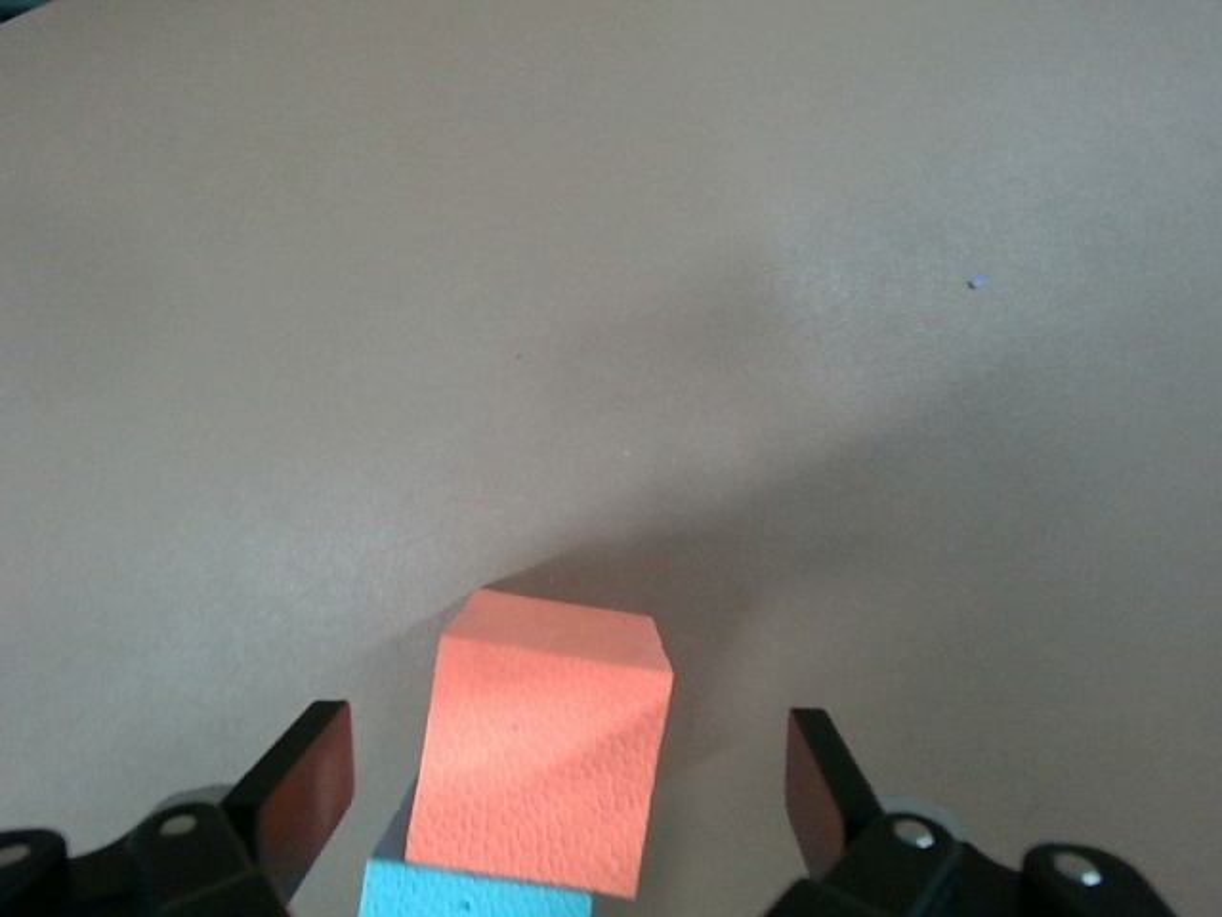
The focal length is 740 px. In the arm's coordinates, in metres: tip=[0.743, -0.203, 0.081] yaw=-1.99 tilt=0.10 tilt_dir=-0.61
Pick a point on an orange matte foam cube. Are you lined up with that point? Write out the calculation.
Orange matte foam cube: pixel (548, 688)
Spot straight below the gripper: (574, 713)
Error right in the image ~ -0.007 m
Error up in the image ~ 0.007 m
Image right, in the arm's axes = (cos(yaw), sin(yaw)) = (cos(-1.99), sin(-1.99)) = (-0.407, -0.913)
Image up, in the arm's axes = (-sin(yaw), cos(yaw)) = (0.913, -0.407)
Move = error right * image right + error up * image up = -0.007 * (-0.407, -0.913) + 0.007 * (0.913, -0.407) = (0.009, 0.004) m
Goal = tip + move = (0.743, -0.203) + (0.009, 0.004) = (0.752, -0.199) m
Length of the move = sqrt(0.009**2 + 0.004**2) = 0.010 m
Lined up (within 0.02 m)? 0.010 < 0.02, so yes
